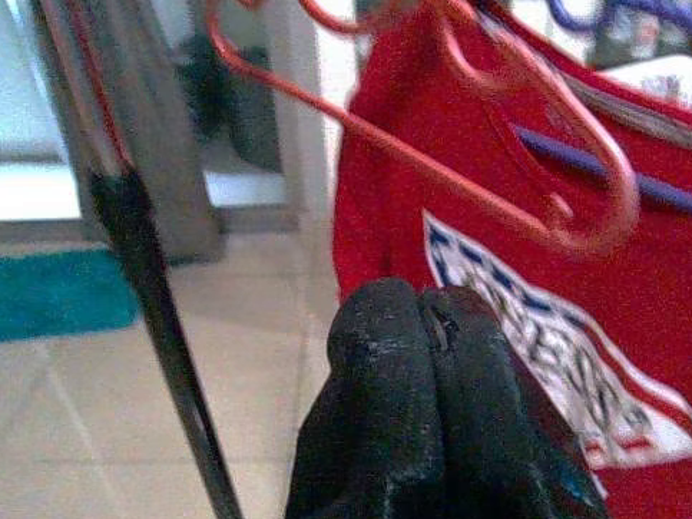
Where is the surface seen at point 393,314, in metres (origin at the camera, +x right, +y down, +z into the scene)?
(0.006, 0.008, 0.080)

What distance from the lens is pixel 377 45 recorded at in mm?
356

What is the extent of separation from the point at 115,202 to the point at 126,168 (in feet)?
0.067

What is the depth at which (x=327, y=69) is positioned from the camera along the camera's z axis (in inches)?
35.76

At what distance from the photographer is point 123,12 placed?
1.071 metres

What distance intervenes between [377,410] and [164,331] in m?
0.347

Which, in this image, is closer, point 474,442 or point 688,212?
point 474,442

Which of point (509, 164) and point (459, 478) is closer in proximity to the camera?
point (459, 478)

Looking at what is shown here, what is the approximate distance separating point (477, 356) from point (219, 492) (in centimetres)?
48.5

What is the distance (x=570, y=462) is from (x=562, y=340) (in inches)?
12.54

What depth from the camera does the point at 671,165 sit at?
26.4 centimetres

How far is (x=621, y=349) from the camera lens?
32.7 centimetres

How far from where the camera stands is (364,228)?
1.515ft

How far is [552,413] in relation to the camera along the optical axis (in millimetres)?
66

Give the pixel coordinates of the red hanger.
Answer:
(410, 79)

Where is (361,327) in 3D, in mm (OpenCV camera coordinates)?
(2, 9, 78)

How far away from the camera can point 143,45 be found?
1.107 metres

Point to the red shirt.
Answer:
(596, 280)

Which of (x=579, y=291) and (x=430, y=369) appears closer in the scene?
(x=430, y=369)
